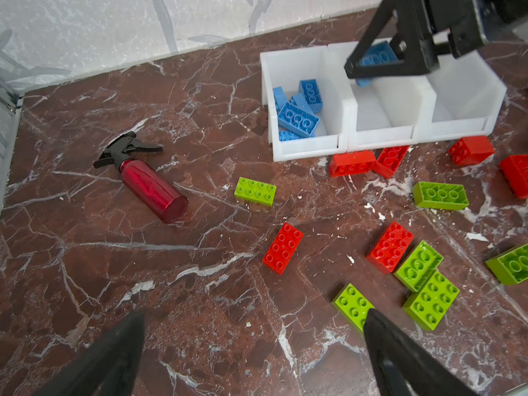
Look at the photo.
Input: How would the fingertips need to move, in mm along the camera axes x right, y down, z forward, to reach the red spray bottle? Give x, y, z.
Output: (-150, -65, 236)
